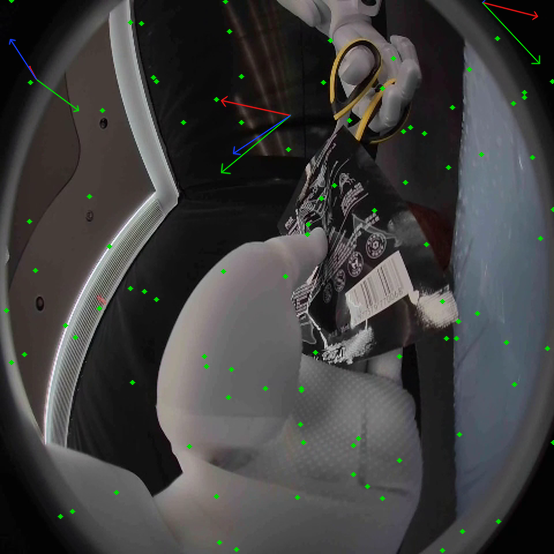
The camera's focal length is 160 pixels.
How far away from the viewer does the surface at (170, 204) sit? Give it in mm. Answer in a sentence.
The range from the camera to the surface at (170, 204) is 1123 mm.
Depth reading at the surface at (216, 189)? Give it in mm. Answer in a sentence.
In camera coordinates, the surface at (216, 189) has a depth of 1127 mm.
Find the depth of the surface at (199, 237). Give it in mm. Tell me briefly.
The surface at (199, 237) sits 942 mm from the camera.
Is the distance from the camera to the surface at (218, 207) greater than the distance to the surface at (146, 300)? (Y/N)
Y.
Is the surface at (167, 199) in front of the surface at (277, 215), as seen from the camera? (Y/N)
N.
